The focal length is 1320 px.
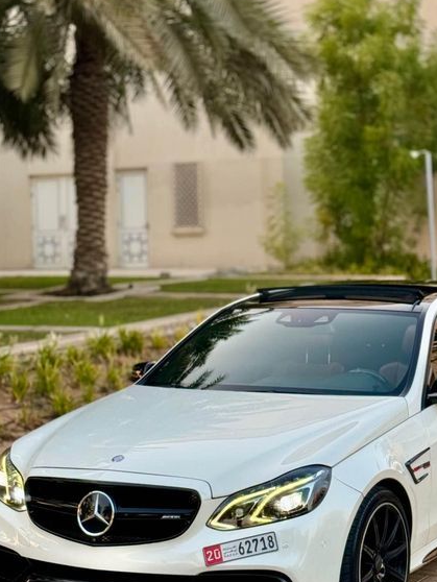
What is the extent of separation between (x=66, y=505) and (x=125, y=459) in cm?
31

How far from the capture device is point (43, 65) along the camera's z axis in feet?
63.5

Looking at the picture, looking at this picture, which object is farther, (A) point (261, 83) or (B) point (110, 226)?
(B) point (110, 226)

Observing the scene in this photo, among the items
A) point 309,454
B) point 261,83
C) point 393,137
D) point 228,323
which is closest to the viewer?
point 309,454

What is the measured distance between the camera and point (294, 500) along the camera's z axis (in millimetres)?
5347

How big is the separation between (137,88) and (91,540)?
19806mm

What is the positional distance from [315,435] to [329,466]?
24cm

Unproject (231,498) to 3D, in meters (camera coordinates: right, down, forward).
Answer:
(0.05, 0.83, 5.31)

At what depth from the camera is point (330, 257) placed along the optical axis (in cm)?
2957

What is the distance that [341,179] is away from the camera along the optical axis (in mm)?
28231

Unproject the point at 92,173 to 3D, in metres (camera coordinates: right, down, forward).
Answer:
(-2.08, -1.93, 21.90)

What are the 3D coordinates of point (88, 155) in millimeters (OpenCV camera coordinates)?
(-2141, -2219, 21826)

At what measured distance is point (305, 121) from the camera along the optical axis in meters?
21.8

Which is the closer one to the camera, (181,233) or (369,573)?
(369,573)

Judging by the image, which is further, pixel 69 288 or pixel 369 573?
pixel 69 288

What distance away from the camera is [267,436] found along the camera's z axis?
224 inches

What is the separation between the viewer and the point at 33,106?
75.2 feet

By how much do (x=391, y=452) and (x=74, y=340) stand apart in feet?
29.6

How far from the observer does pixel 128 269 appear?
3263cm

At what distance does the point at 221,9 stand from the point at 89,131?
324 centimetres

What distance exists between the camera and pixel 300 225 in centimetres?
3028

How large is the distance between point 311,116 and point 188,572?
1714 cm

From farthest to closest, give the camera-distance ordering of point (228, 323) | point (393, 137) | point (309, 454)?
point (393, 137), point (228, 323), point (309, 454)
